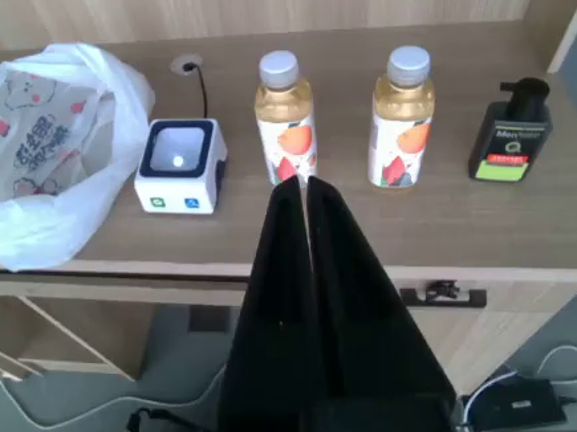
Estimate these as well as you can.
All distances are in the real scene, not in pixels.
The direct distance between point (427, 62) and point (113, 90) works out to 44.5 centimeters.
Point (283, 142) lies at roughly 46.3 centimeters from the camera.
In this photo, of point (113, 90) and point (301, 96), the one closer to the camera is point (301, 96).
